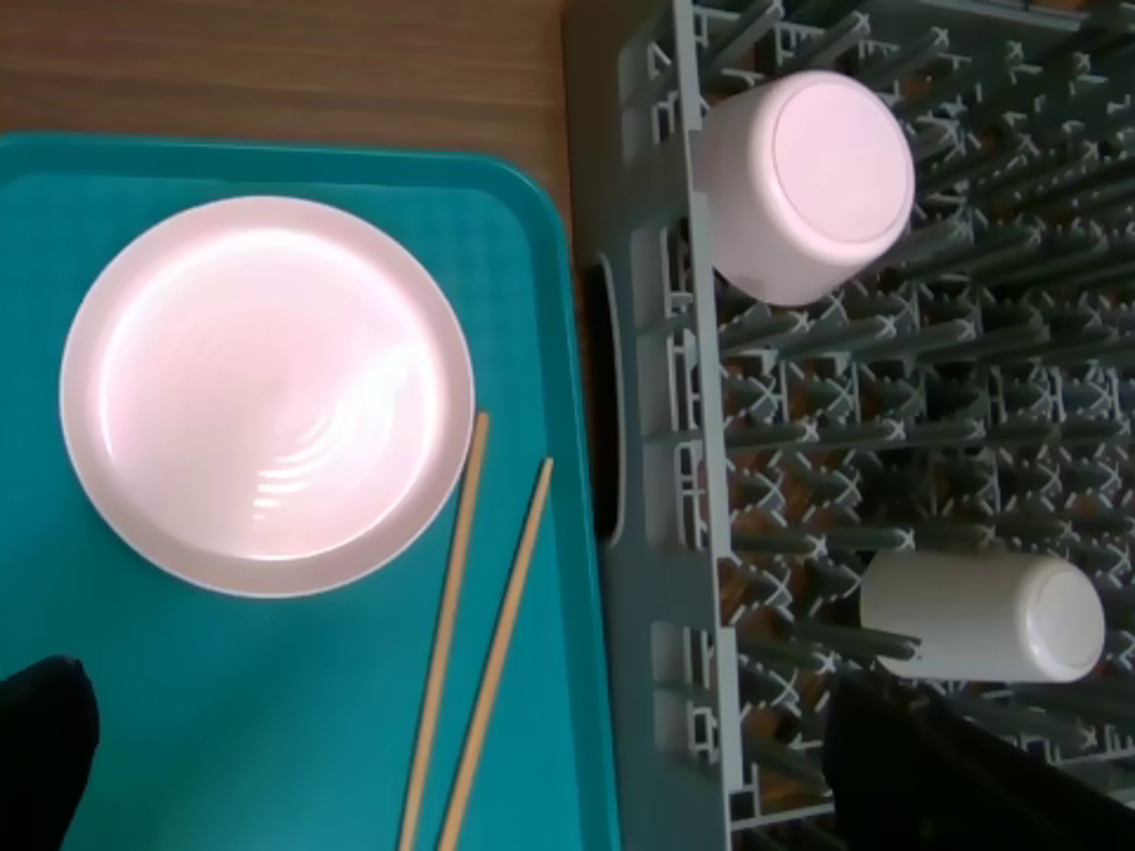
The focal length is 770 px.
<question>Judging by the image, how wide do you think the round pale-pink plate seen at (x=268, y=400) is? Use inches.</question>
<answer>7.3 in</answer>
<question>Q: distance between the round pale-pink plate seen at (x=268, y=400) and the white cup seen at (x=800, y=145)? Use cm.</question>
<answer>28.1 cm</answer>
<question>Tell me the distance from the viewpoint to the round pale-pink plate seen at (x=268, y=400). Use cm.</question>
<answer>36.9 cm</answer>
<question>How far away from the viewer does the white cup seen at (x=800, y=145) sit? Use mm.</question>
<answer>362 mm</answer>
